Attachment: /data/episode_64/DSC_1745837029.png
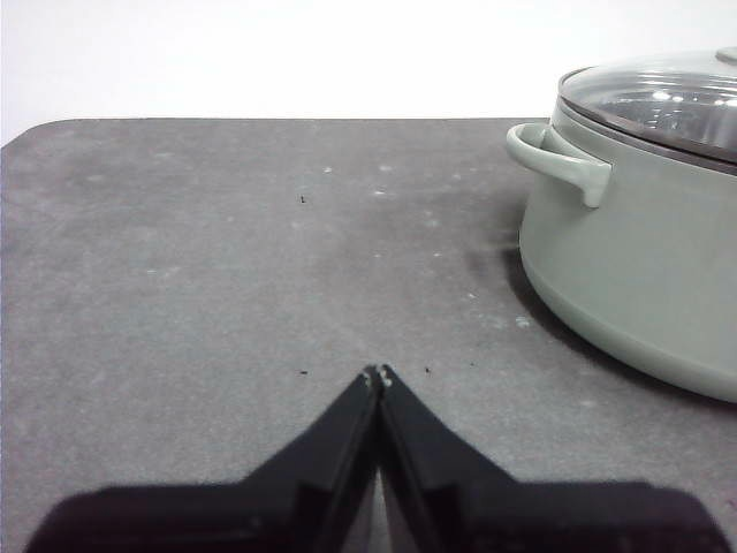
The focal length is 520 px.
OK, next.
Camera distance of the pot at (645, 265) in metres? Approximately 0.27 meters.
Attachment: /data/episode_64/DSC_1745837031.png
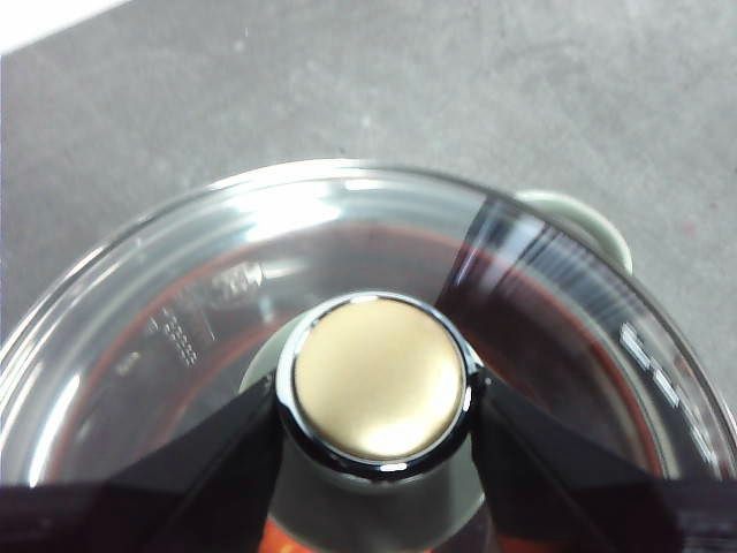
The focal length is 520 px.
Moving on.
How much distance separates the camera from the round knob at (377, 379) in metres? The depth is 0.12 meters.
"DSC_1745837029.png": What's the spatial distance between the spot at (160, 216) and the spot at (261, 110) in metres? Around 0.33 meters, point to point.
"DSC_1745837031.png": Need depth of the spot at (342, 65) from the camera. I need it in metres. 0.49 meters.
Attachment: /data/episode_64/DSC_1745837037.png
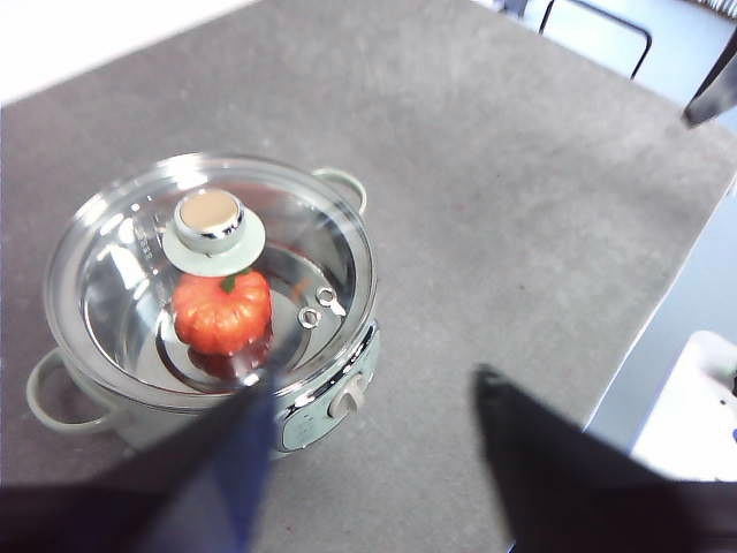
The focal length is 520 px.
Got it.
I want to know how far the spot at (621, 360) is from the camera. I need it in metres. Around 0.55 meters.
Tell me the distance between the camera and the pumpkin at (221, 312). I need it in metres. About 0.42 meters from the camera.
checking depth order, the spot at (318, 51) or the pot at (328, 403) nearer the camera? Closer: the pot at (328, 403)
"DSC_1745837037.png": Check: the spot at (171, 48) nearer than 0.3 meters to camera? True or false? false
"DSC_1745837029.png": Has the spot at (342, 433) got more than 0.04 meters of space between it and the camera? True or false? true
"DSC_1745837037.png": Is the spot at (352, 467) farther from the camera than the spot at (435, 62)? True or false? false
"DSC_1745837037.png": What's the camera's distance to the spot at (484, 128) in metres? It's roughly 0.76 meters from the lens.
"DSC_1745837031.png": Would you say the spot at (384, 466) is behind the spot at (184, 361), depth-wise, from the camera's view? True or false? false
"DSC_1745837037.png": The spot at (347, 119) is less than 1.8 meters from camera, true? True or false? true
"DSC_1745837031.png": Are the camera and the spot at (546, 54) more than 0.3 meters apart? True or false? true
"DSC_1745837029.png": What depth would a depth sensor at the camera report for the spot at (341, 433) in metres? 0.09 meters, roughly.
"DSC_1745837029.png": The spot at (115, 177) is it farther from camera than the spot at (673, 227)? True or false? true
